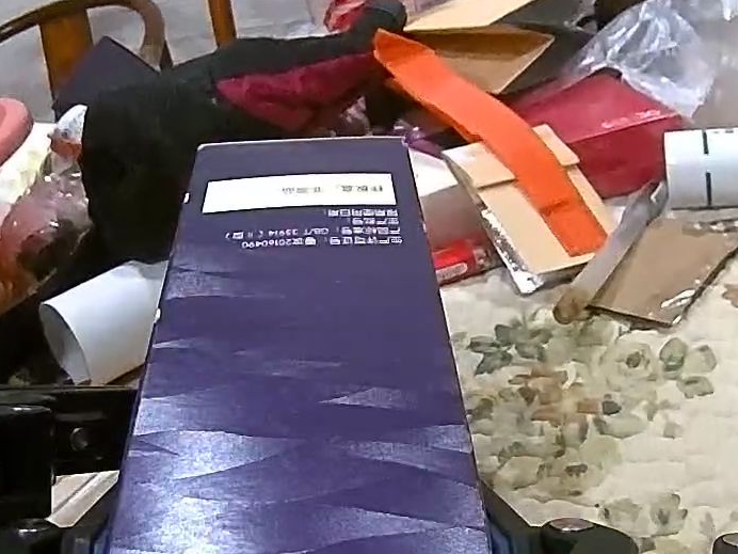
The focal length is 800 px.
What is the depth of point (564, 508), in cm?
21.0
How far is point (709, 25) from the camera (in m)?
0.350
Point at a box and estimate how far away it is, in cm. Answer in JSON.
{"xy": [301, 552], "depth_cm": 10.0}
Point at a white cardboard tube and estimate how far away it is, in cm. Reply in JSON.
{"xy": [99, 326], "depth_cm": 30.5}
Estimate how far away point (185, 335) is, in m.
0.137
